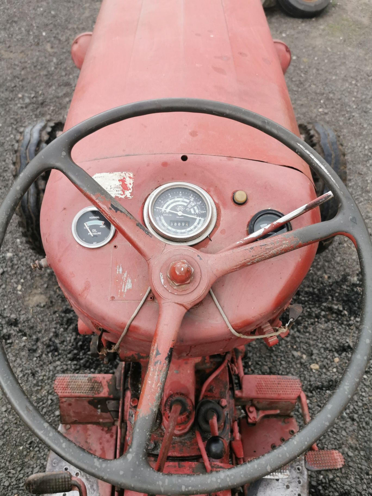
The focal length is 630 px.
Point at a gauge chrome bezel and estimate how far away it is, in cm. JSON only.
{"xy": [181, 238], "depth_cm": 85.7}
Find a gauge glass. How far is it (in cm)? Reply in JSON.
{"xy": [180, 211], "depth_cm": 88.1}
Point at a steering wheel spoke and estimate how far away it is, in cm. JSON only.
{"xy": [155, 376], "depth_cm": 73.7}
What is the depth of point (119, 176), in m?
0.92
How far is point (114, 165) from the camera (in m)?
0.93
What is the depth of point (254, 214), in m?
0.90
